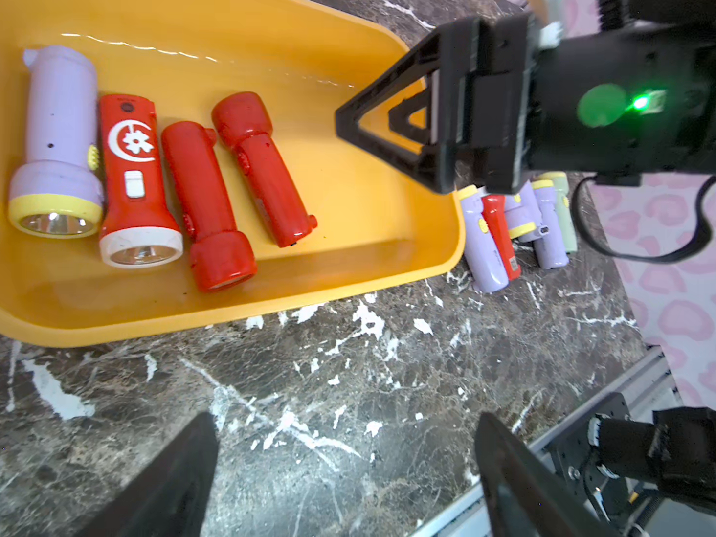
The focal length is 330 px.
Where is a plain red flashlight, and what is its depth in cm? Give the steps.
Position in the image: (206, 204)
Opposite edges: (188, 121), (229, 286)
Size in the image = sqrt((229 - 188)^2 + (286 - 121)^2) = 170 px
Actual size: about 12.1 cm
Distance = focal length * actual size / size in the image = 330 * 12.1 / 170 = 23.5 cm
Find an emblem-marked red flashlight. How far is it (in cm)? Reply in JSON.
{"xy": [135, 178], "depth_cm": 21.9}
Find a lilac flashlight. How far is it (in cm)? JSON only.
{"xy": [56, 153], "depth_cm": 20.0}
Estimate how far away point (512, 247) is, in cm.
43.1
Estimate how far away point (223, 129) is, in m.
0.262
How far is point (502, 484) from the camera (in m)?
0.079
